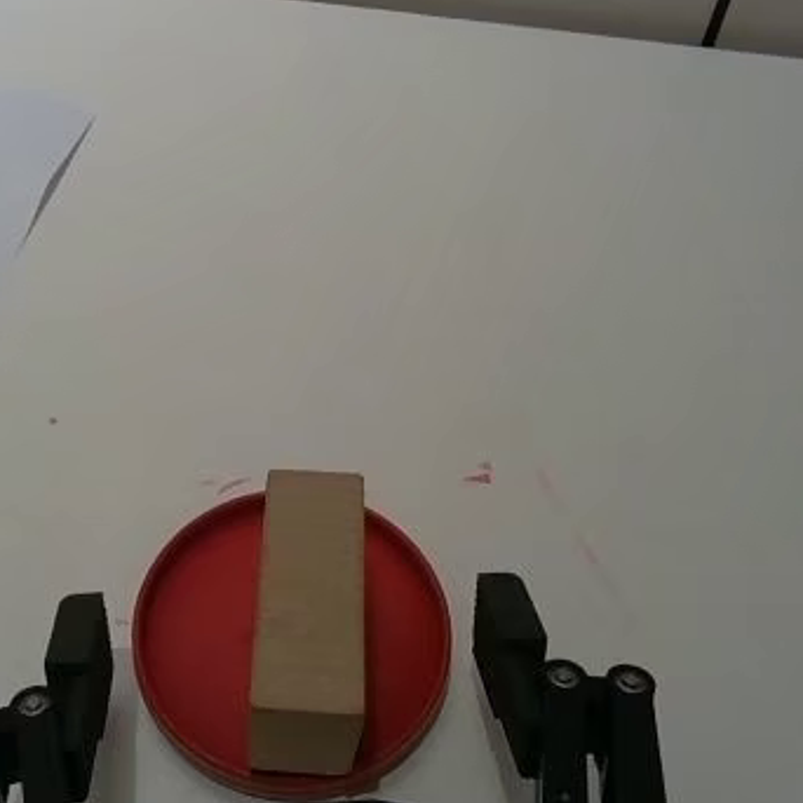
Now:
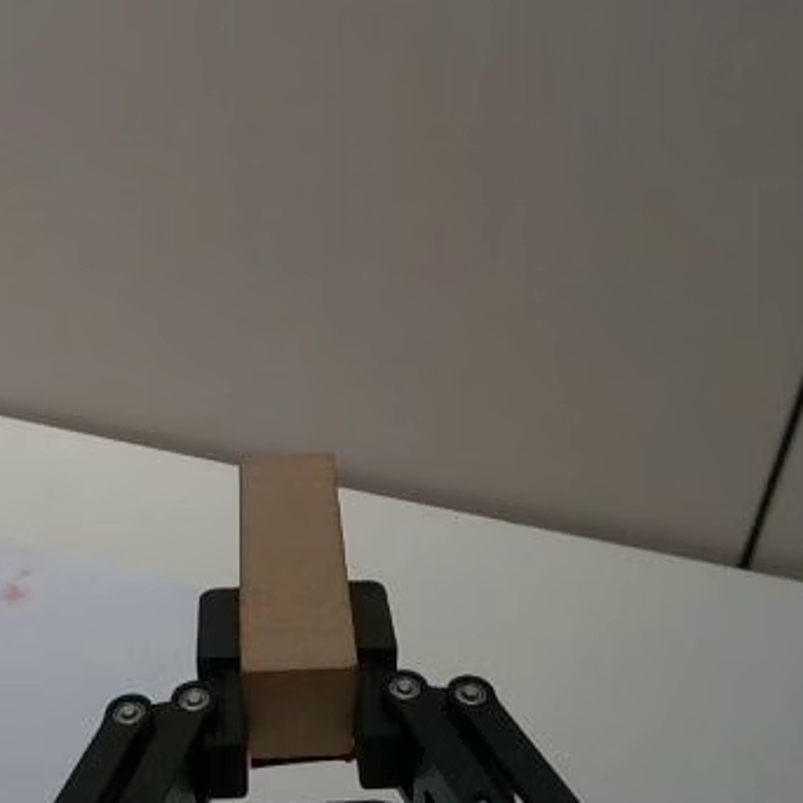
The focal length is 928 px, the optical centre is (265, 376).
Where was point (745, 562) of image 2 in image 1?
[709, 39]
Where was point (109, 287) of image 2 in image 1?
out of view
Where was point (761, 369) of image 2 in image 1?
out of view
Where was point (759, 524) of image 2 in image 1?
out of view
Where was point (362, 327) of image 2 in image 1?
out of view
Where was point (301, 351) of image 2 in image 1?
out of view
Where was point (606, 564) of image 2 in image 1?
[545, 48]
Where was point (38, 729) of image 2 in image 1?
out of view
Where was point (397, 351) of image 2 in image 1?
out of view
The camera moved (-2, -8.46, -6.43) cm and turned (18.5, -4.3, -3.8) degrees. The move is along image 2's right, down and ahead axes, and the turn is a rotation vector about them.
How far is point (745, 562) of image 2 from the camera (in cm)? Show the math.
Match in image 1: (709, 39)
Lens distortion: small
Without the rotation = (709, 39) rotated by (-18.5, 4.3, 3.8) degrees = (781, 377)
Parallax in y = 377 - 562 = -185 px
Pixels from centre = 377 - 376 = 1 px
Depth = (focal length * move down - pixels from centre * move ahead) / parallax = (928 * (-8.46) - 1 * (-6.43)) / (-185) = (-7850.88 - (-6.43)) / (-185) = -7844.45 / (-185) = 42.4 cm
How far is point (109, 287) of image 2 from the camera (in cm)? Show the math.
Match in image 1: out of view, so can't triangulate
Depth: about 45.4 cm
